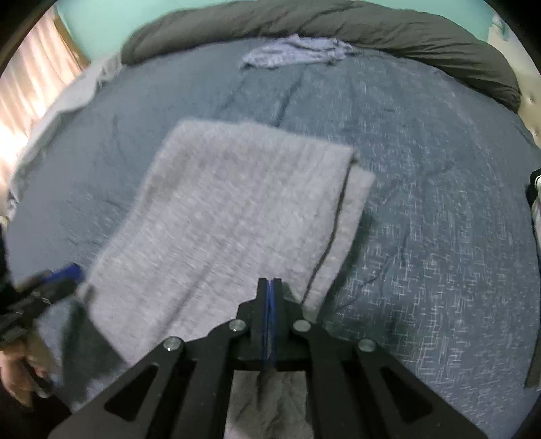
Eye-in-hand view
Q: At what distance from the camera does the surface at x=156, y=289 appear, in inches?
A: approximately 7.0 inches
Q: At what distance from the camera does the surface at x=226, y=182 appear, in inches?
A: approximately 8.1 inches
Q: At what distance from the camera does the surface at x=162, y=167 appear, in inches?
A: approximately 9.0 inches
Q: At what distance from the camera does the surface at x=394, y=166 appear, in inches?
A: approximately 9.6 inches
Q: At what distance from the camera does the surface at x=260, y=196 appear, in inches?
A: approximately 7.5 inches
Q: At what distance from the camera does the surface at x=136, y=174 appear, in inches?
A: approximately 12.9 inches
